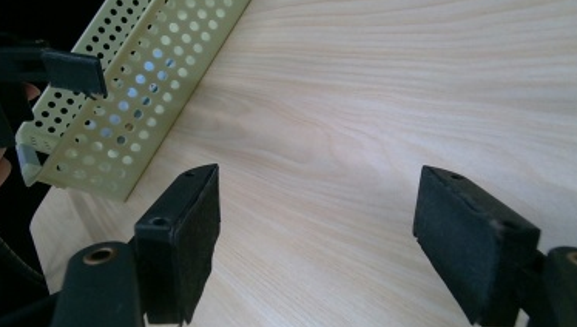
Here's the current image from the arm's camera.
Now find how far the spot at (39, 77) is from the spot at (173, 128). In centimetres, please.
Roughly 14.4 cm in a straight line.
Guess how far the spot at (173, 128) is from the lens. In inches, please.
The spot at (173, 128) sits about 13.8 in away.
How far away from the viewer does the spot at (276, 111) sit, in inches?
I'd estimate 10.2 in.
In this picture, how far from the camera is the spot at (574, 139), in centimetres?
13.5 cm.
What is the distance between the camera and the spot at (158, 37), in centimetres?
About 31.5 cm from the camera.
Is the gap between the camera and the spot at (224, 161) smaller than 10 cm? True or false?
False.
